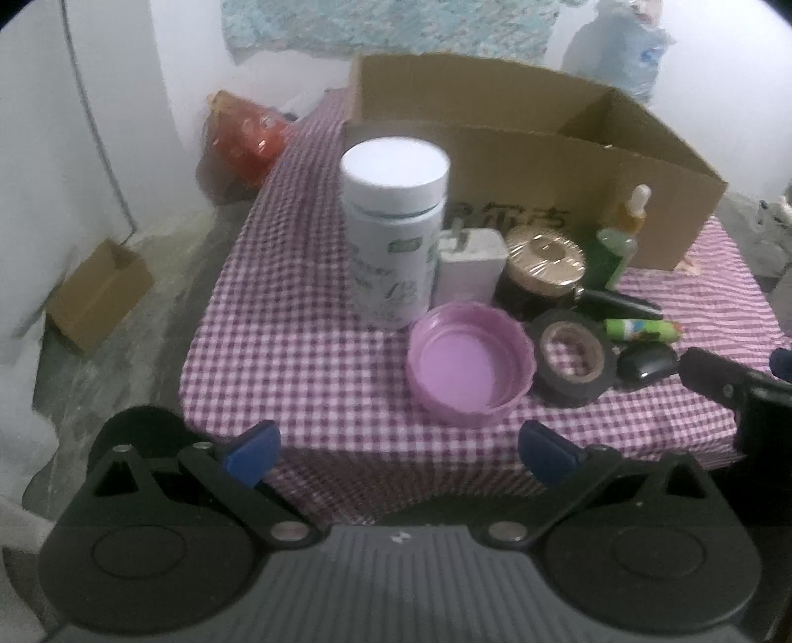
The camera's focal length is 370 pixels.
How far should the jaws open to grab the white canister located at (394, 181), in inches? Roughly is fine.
around 2 in

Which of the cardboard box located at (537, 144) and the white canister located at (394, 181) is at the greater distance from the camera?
the cardboard box

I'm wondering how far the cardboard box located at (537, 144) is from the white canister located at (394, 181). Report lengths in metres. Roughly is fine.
around 0.11 m

